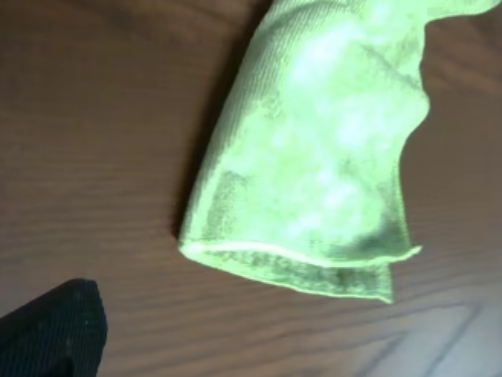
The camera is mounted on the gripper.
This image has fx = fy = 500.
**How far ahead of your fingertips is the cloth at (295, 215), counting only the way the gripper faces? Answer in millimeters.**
144

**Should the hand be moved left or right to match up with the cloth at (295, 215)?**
left

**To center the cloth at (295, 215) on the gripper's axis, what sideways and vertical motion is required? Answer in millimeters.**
14 to the left and 87 down

